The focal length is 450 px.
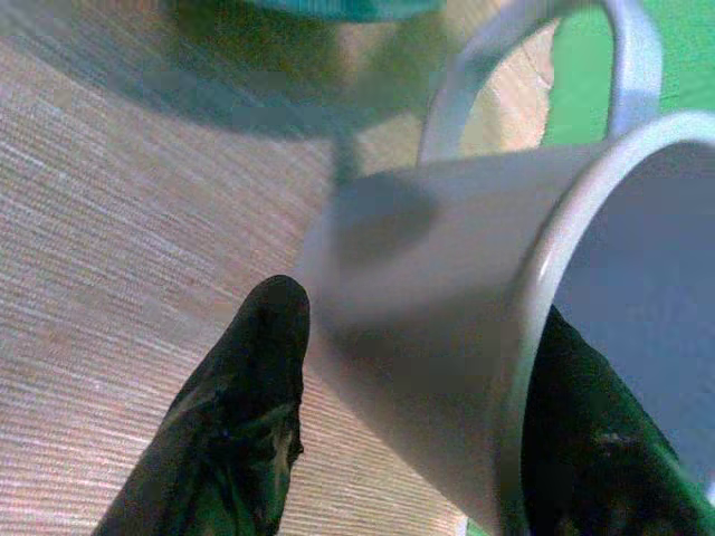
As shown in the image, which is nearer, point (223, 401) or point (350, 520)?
point (223, 401)

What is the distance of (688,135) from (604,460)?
0.05 metres

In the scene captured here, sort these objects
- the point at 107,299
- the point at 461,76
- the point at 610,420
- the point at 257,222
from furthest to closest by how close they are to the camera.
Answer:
the point at 461,76, the point at 257,222, the point at 107,299, the point at 610,420

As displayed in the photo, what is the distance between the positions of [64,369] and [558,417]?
0.09 meters

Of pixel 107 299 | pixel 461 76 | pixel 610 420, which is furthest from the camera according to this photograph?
pixel 461 76

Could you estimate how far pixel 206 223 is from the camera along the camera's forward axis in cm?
10.8

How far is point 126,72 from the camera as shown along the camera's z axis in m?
0.10

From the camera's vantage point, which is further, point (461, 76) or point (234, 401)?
point (461, 76)

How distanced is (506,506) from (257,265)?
0.255 feet

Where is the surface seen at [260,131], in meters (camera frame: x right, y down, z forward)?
(-0.025, -0.034, 0.118)

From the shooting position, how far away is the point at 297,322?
3.49 inches

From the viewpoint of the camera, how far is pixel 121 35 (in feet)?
0.32

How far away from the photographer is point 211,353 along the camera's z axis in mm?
80

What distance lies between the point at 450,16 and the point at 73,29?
0.12 m

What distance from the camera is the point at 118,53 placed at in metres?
0.10

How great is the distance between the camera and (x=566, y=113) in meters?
0.20

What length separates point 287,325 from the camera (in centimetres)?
8.5

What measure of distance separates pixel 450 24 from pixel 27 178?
0.14 meters

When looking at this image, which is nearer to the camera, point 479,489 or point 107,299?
point 479,489

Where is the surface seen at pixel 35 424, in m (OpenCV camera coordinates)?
(-0.064, 0.032, 0.089)

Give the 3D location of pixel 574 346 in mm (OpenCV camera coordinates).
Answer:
(34, 13, 72)

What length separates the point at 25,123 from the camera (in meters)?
0.09

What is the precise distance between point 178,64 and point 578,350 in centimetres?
10.3
